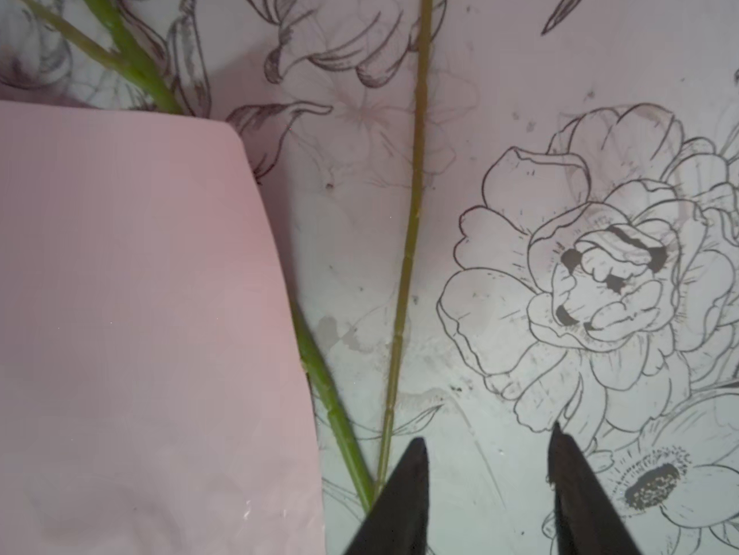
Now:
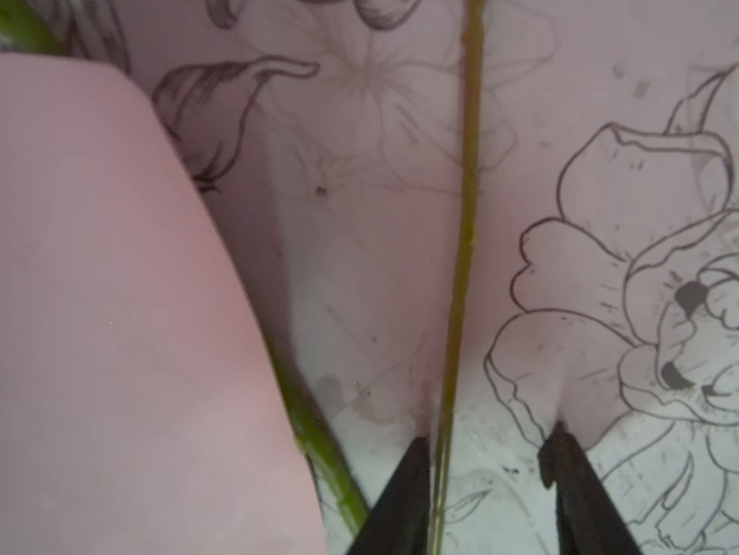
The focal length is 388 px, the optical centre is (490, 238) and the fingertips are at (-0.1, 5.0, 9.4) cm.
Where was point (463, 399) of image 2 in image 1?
[421, 333]
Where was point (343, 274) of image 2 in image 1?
[341, 242]
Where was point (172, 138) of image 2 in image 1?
[248, 158]
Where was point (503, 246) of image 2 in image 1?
[448, 224]
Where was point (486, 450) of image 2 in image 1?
[438, 372]
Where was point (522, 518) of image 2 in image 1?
[465, 428]
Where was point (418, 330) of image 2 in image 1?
[392, 282]
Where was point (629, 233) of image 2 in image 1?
[529, 216]
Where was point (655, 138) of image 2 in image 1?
[541, 156]
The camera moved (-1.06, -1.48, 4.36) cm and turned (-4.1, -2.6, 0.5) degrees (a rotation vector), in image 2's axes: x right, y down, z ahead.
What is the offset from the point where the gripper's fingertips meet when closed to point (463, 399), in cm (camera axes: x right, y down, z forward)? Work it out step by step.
Same point in image 1: (421, 333)
Lens distortion: small
Corrected for the turn = (421, 333) rotated by (4.1, 2.6, -0.5) degrees = (441, 304)
Parallax in y = 304 - 399 = -95 px
Pixels from centre = 304 - 238 = 66 px
Depth = (focal length · move down - pixels from centre · move ahead) / parallax = (388 · (-1.48) - 66 · 4.36) / (-95) = (-574.24 - 287.76) / (-95) = -862 / (-95) = 9.1 cm
Right of the camera ≈ -0.6 cm
Down from the camera ≈ 3.5 cm
From the fingertips = (right, down, depth) - fingertips = (-0.6, 3.5, 9.1) - (-0.1, 5.0, 9.4) = (-0.5, -1.5, -0.3) cm
Would the fingertips close on that exact spot? maybe
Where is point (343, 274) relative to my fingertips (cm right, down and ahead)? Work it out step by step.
Same point in image 1: (341, 242)
Lens distortion: small
Corrected for the turn = (341, 242) rotated by (4.1, 2.6, -0.5) degrees = (361, 216)
Parallax in y = 216 - 274 = -58 px
Pixels from centre = 216 - 238 = -22 px
Depth = (focal length · move down - pixels from centre · move ahead) / parallax = (388 · (-1.48) - (-22) · 4.36) / (-58) = (-574.24 - (-95.92)) / (-58) = -478.32 / (-58) = 8.2 cm
Right of the camera = (x - centre x) · depth / focal length = (343 - 490) · 8.2 / 388 = -3.1 cm
Down from the camera = (y - centre y) · depth / focal length = (274 - 238) · 8.2 / 388 = 0.8 cm
From the fingertips = (right, down, depth) - fingertips = (-3.1, 0.8, 8.2) - (-0.1, 5.0, 9.4) = (-3.0, -4.2, -1.2) cm
Would the fingertips close on that exact spot? no
